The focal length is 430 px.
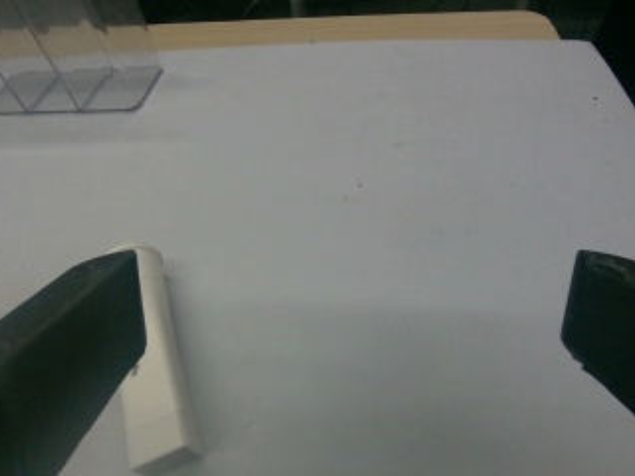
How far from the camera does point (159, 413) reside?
15.4 cm

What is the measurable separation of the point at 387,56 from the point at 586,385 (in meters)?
0.245

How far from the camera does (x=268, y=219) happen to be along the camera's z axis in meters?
0.221

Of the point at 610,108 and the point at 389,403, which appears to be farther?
the point at 610,108

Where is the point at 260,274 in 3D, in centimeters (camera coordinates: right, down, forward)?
(-2.6, 1.7, 20.0)

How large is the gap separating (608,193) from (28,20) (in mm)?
335

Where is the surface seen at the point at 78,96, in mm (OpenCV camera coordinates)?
(-163, -97, 290)

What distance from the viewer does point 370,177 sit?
235mm

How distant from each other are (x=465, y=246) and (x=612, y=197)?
82 millimetres

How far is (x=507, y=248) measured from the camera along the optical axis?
0.654 feet

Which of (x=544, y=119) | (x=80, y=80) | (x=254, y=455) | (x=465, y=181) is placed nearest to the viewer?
(x=254, y=455)

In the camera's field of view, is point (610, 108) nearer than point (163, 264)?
No

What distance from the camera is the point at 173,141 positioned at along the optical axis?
0.887 ft

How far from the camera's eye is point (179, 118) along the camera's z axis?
0.287 metres

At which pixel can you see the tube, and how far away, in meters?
(159,365), 0.166 meters

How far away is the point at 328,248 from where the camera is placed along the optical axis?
0.207m

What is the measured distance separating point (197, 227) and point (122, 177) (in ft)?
0.226

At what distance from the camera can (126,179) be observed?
251 millimetres
